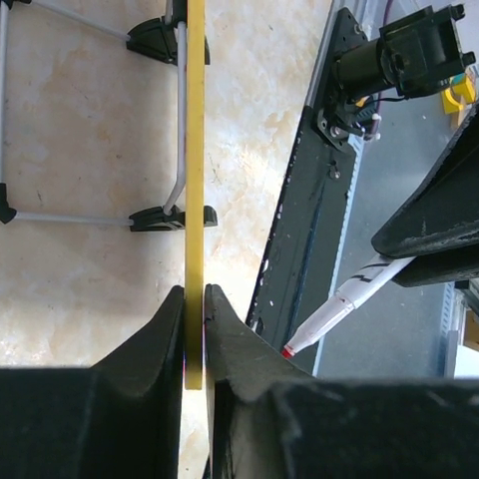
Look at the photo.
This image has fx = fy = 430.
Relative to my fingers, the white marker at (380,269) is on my right.
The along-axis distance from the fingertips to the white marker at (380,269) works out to 11 mm.
